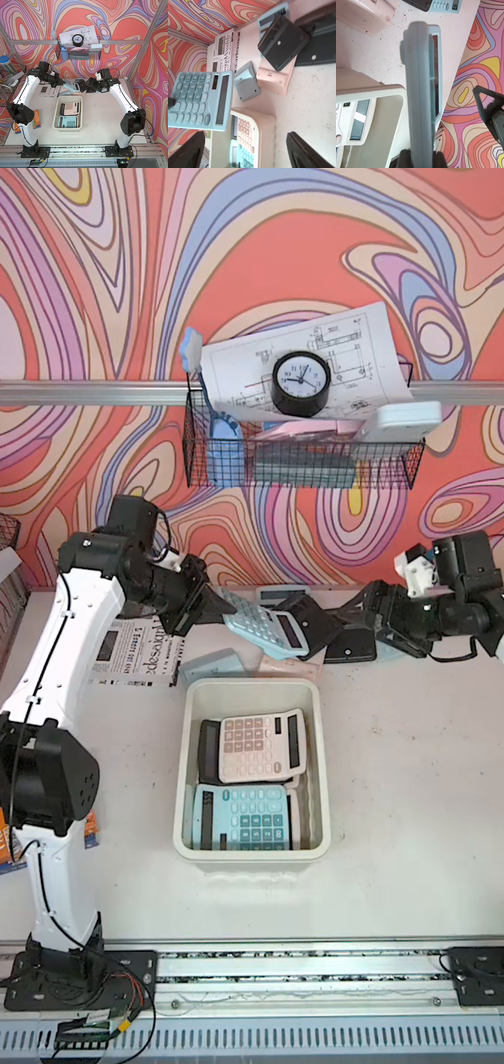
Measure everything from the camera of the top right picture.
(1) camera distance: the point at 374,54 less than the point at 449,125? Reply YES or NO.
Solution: YES
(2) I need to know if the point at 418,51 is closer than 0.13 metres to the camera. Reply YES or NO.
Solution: YES
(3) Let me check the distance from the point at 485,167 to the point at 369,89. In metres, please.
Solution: About 0.768 metres
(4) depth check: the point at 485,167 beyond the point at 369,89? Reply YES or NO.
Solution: YES
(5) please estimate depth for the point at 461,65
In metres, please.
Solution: About 0.822 metres
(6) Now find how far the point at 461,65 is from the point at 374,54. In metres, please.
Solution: About 0.548 metres
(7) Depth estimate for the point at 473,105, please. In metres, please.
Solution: About 0.796 metres
